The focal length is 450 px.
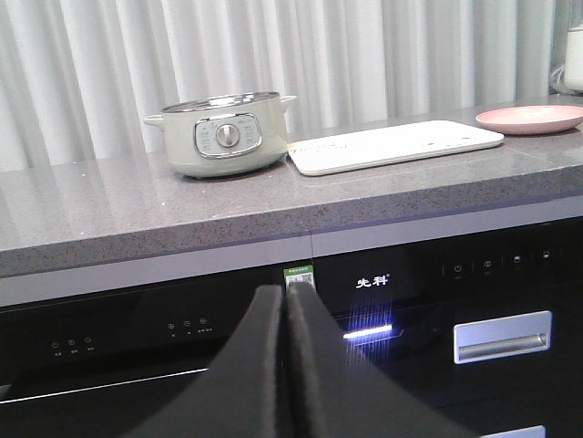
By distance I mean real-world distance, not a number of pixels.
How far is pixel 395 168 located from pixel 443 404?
0.407 metres

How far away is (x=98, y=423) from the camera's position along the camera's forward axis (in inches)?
28.16

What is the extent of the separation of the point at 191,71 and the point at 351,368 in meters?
1.208

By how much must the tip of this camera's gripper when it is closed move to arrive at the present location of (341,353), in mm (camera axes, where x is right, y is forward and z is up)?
(11, -37, 2)

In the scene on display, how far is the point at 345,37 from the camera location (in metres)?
1.203

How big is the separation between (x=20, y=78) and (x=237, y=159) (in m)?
0.759

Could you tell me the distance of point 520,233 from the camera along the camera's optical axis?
2.253ft

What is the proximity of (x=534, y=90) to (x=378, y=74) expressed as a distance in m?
0.464

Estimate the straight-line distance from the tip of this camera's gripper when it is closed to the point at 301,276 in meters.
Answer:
0.570

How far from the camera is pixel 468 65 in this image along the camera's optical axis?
121.8 cm

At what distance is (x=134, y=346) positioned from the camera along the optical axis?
2.274 feet

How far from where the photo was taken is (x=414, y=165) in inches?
29.58

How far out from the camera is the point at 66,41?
1175mm

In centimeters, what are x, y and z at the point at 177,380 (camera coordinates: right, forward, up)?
(-15.6, 69.1, -27.0)

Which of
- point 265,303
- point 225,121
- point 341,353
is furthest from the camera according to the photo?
point 225,121

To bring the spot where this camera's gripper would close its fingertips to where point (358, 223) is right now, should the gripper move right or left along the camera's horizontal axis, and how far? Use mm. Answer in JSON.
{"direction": "right", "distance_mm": 111}

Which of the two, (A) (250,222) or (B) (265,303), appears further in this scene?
(A) (250,222)

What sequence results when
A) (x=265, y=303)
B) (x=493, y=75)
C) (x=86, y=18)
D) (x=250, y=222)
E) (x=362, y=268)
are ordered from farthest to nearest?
1. (x=493, y=75)
2. (x=86, y=18)
3. (x=362, y=268)
4. (x=250, y=222)
5. (x=265, y=303)

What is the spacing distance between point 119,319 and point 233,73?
2.391ft

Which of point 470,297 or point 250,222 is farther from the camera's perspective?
point 470,297

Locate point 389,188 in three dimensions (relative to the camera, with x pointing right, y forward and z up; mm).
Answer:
(158, 660, 18)

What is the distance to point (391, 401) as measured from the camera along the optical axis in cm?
6.7

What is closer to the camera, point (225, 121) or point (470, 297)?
point (470, 297)

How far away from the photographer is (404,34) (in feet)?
3.938

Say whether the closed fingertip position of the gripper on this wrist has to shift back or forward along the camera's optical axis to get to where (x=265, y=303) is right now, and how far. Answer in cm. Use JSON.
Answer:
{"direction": "back", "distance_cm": 1.7}

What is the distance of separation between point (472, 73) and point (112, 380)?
3.670ft

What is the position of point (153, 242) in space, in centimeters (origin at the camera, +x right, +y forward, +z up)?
(-17.9, 63.8, -5.8)
